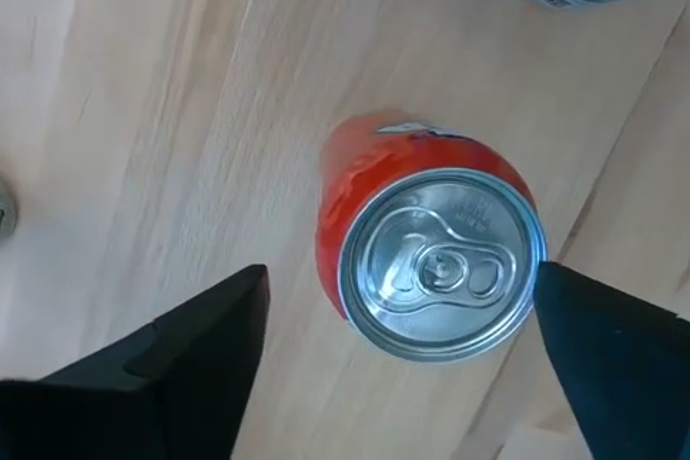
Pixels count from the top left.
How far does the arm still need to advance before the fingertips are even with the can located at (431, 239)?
Looks like 0.7 centimetres.
